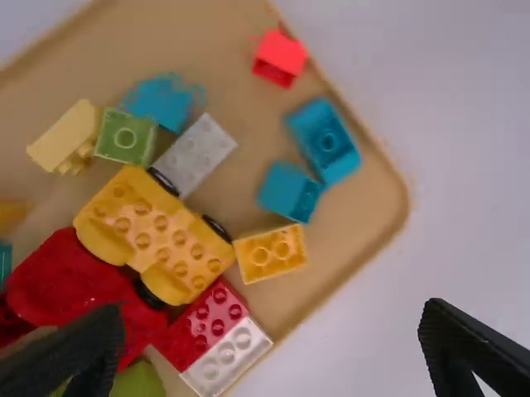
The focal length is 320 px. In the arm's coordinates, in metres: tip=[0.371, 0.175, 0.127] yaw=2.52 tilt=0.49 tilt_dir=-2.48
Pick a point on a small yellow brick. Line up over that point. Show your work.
Small yellow brick: pixel (271, 254)
Spot straight below the gripper: (244, 253)
Offset right in the image ≈ 0.019 m
Offset up in the image ≈ -0.001 m
Image right, in the arm's axes = (cos(yaw), sin(yaw)) = (cos(2.52), sin(2.52)) = (-0.813, 0.582)
Image up, in the arm's axes = (-sin(yaw), cos(yaw)) = (-0.582, -0.813)
Move = offset right × image right + offset up × image up = 0.019 × (-0.813, 0.582) + (-0.001) × (-0.582, -0.813) = (-0.015, 0.012) m
New position = tip + move = (0.371, 0.175) + (-0.015, 0.012) = (0.356, 0.187) m
Distance to move = √((-0.015)² + 0.012²) = 0.019 m
Lined up before moving (within 0.02 m)? 0.019 < 0.02, so yes
